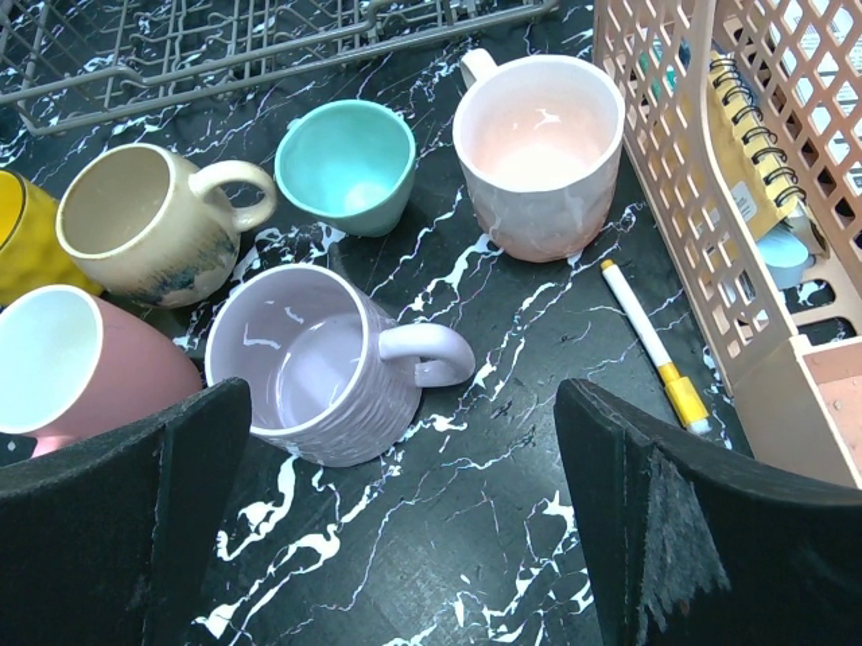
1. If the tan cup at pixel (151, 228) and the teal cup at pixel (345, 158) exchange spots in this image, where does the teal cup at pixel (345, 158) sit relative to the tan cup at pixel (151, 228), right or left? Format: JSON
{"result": "left"}
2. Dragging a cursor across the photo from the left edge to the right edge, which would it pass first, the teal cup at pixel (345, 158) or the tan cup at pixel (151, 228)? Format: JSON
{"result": "the tan cup"}
